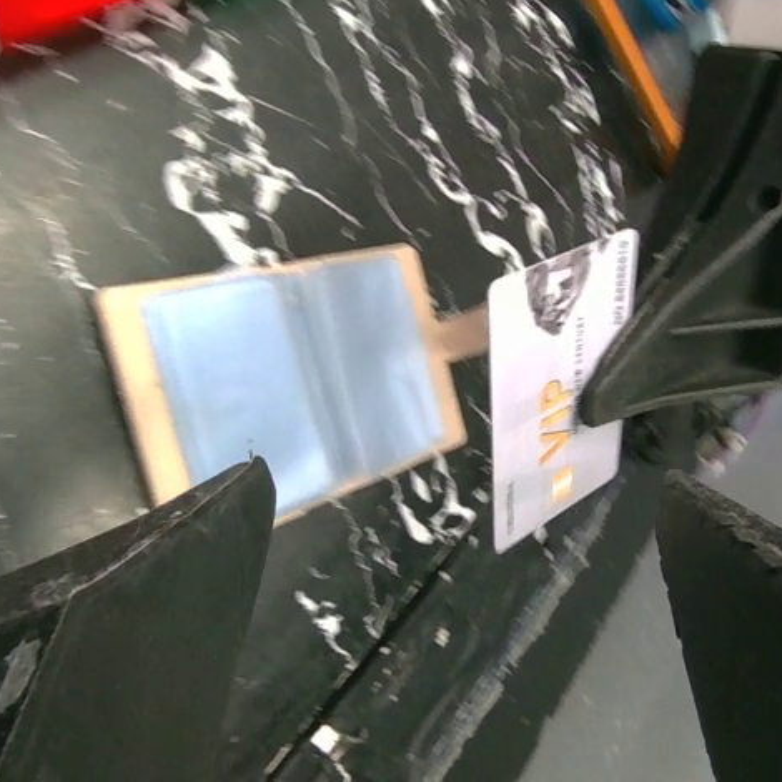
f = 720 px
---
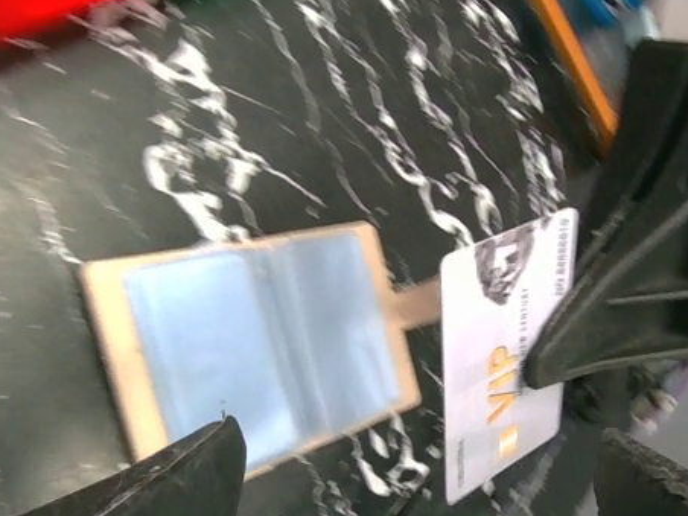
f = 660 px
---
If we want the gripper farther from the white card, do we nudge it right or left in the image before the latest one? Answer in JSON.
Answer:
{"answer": "left"}
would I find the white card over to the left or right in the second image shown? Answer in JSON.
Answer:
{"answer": "right"}
